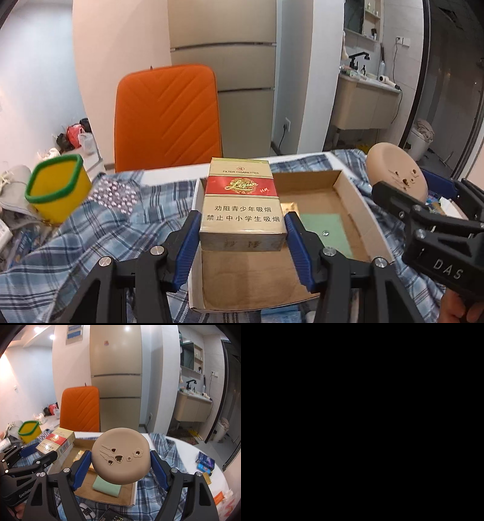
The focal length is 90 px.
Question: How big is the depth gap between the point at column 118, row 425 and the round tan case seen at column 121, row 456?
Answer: ~39.7 inches

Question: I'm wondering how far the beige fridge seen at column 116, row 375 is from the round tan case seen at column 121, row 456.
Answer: ~34.2 inches

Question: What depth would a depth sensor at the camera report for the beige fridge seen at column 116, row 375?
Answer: ~31.2 inches

